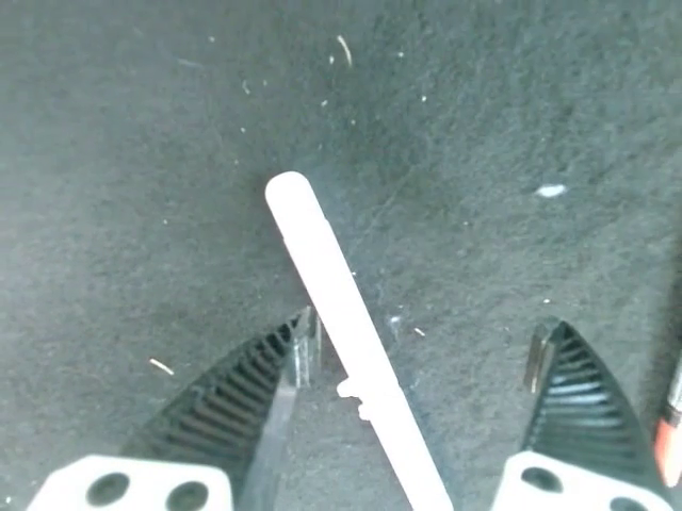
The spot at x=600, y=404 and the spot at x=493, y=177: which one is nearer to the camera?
the spot at x=600, y=404
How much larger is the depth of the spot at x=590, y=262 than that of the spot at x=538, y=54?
0.9 inches
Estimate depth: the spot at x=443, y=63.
4.8 inches
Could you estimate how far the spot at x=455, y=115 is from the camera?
5.0 inches
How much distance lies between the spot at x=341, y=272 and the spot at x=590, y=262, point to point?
2.9 inches
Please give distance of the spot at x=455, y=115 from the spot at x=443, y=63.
0.5 inches
